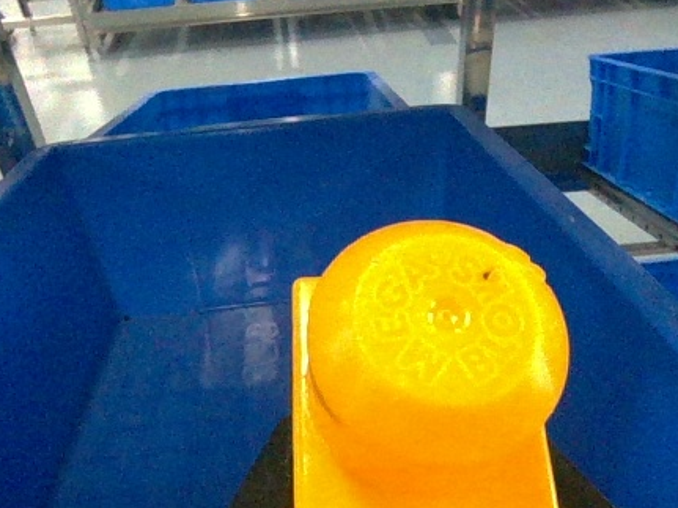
direct distance point [483, 367]–the yellow block at [433, 428] (mm)	8
range to the yellow block at [433, 428] (mm)	61
point [483, 288] distance to camera (mm)	66
